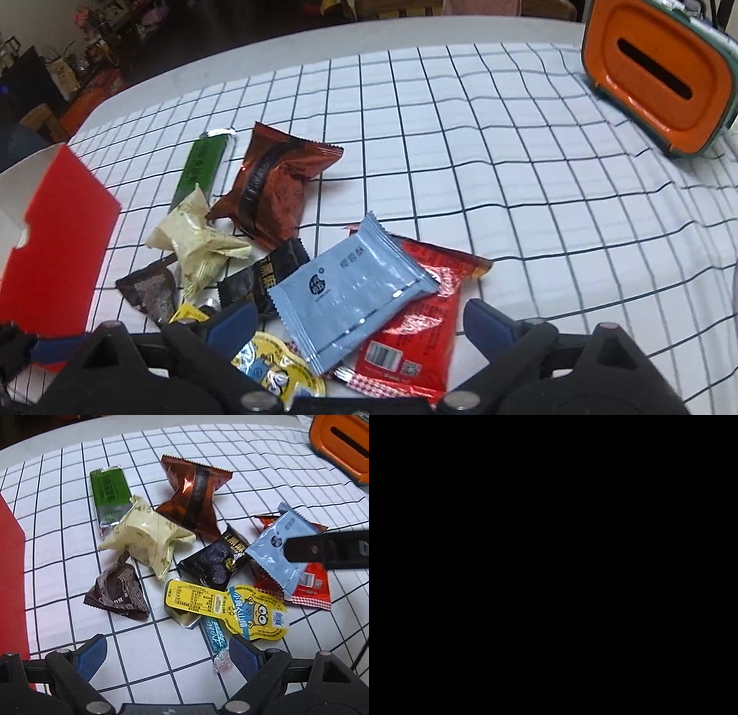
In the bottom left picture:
Query: The small teal candy at (214,635) or the green bar at (109,497), which one's closer?
Result: the small teal candy
Query: How long would a straight line from the green bar at (109,497) to the dark brown wrapper at (117,592) be?
Result: approx. 13.3 centimeters
Query: Please tell me the depth of the cream crinkled packet at (145,535) as seen from the camera.
Result: approx. 20.7 centimeters
Query: Which is further into the scene, the spot at (322,507) or the glossy copper-brown packet at (193,497)?
Result: the spot at (322,507)
Query: Depth estimate for the checked tablecloth at (202,449), please.
Result: approx. 37.6 centimeters
